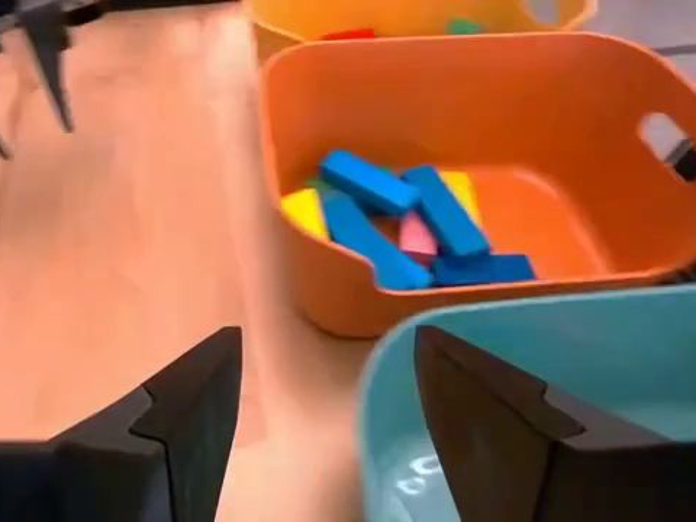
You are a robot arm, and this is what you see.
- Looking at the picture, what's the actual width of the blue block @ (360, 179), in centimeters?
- The real-world width of the blue block @ (360, 179) is close to 3.0 cm.
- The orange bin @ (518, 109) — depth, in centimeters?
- The camera is separated from the orange bin @ (518, 109) by 36.8 cm.
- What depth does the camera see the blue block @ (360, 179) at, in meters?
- The distance from the camera to the blue block @ (360, 179) is 0.353 m.
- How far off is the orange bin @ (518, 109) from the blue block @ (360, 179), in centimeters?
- The Euclidean distance from the blue block @ (360, 179) to the orange bin @ (518, 109) measures 14.0 cm.
